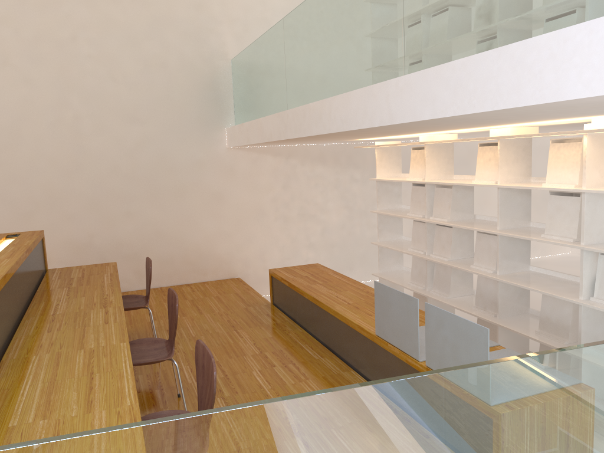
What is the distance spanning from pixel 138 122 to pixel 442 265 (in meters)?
3.55

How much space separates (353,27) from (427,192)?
72.3 inches

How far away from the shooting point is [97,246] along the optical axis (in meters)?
5.69

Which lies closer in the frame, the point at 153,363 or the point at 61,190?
the point at 153,363

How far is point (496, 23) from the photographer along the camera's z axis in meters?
2.05

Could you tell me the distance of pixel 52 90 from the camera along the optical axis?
537 cm

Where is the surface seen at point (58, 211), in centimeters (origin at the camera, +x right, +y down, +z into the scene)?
(-257, -16, 551)

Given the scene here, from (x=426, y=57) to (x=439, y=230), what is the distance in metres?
2.26

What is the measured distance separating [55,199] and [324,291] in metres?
3.17

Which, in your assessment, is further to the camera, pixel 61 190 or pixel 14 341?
pixel 61 190

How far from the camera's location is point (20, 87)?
527cm

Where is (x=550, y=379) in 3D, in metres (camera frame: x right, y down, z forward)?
(0.78, 0.48, 1.65)

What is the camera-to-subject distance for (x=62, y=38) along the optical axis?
5353 mm

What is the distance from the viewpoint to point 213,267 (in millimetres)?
6174

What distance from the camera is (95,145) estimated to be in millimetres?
5573

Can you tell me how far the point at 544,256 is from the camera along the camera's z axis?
798 cm

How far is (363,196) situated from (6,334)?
4.91m

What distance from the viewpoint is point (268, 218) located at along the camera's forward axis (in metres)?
6.35

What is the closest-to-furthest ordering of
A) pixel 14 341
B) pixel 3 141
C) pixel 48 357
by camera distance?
pixel 48 357
pixel 14 341
pixel 3 141

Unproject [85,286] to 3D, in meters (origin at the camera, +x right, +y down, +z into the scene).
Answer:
(-1.46, 0.41, 3.53)

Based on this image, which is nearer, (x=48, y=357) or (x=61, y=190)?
(x=48, y=357)

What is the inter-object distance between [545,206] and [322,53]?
563 cm

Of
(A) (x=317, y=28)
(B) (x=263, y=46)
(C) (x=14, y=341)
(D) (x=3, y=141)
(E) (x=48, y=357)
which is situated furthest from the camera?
(D) (x=3, y=141)
